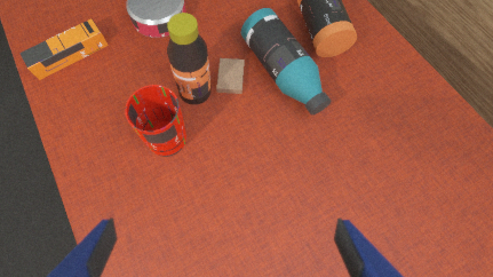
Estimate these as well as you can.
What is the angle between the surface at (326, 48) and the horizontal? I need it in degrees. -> 90
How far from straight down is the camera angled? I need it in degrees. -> 22
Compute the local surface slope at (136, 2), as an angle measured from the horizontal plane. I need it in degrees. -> 0
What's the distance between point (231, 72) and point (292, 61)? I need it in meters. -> 0.09
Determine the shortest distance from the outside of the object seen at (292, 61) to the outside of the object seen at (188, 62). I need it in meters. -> 0.07
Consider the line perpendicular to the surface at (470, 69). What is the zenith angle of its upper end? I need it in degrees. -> 90
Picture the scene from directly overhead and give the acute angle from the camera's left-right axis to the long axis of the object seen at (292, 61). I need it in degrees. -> 60
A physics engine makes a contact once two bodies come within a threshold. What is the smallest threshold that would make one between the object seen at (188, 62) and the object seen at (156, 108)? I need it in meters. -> 0.03
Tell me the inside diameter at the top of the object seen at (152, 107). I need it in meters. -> 0.05
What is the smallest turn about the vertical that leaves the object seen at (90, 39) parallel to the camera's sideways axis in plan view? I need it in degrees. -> 36
